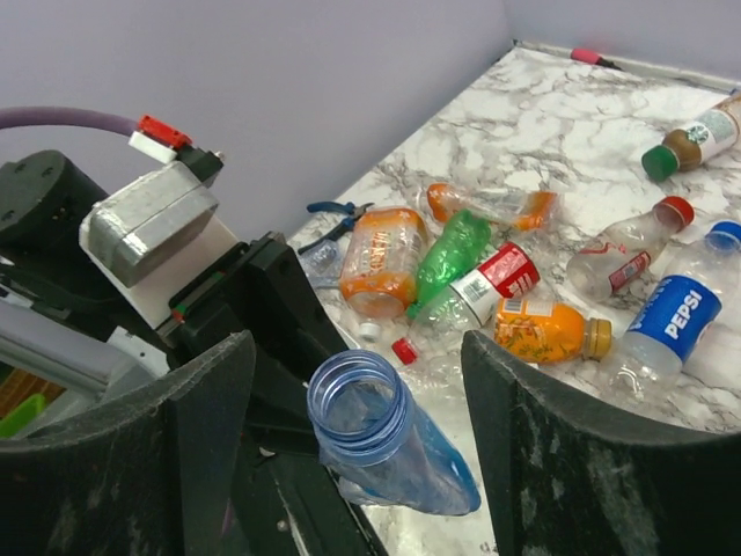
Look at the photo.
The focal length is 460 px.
Q: Is the orange bottle at 538,330 skinnier than 1.6 inches? Yes or no?
A: No.
Q: Which horizontal direction must the orange bottle at 538,330 itself travel to be centred in the picture?
A: Left.
Q: Where the green bottle at 456,251 currently is, that's where the orange bottle at 538,330 should go; what's the move in the camera's left/right, up/down and forward/back directions? Answer in inches.
A: Left: 2.5 inches, up: 3.5 inches and forward: 4.5 inches.
